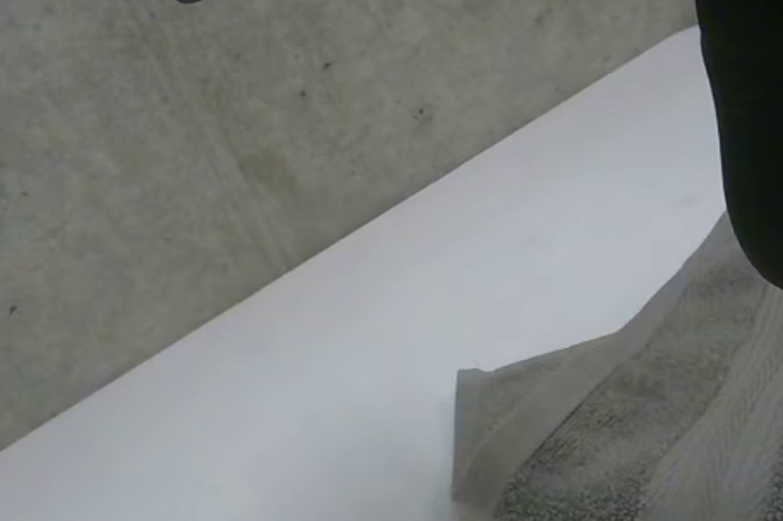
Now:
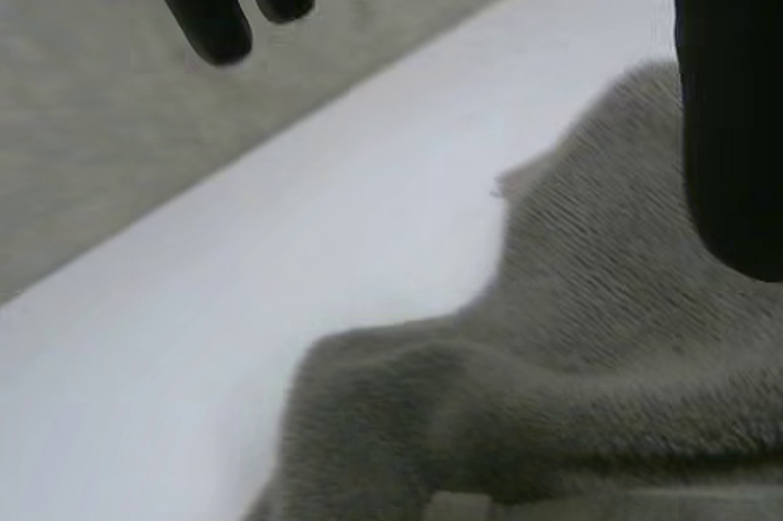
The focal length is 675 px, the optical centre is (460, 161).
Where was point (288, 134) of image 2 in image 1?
[347, 241]
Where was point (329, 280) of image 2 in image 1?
[389, 408]
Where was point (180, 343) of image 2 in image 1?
[235, 472]
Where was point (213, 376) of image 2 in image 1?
[268, 514]
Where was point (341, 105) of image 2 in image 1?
[400, 212]
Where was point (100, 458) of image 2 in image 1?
out of view
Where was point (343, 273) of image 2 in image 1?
[403, 401]
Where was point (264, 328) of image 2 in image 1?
[322, 460]
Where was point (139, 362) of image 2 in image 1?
[192, 491]
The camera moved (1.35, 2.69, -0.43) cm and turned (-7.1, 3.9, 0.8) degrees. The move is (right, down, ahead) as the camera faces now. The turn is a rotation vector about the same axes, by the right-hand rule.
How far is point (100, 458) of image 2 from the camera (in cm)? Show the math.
Match in image 1: out of view, so can't triangulate
Depth by eye ≈ 36.1 cm
